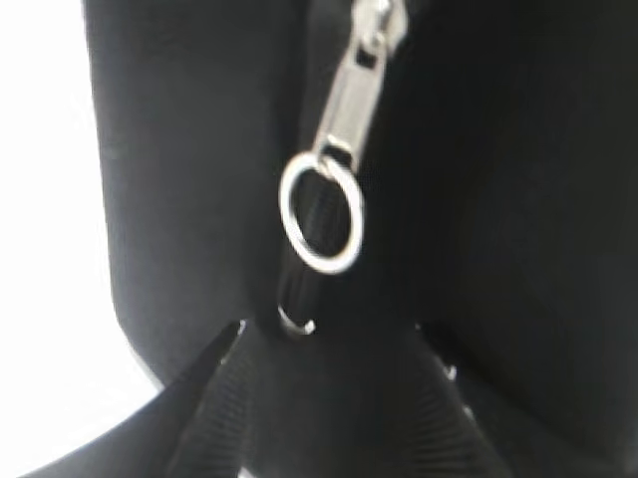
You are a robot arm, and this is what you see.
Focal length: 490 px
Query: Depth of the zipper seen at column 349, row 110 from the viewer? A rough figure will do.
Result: About 0.10 metres.
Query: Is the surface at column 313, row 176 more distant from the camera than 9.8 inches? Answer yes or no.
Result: No
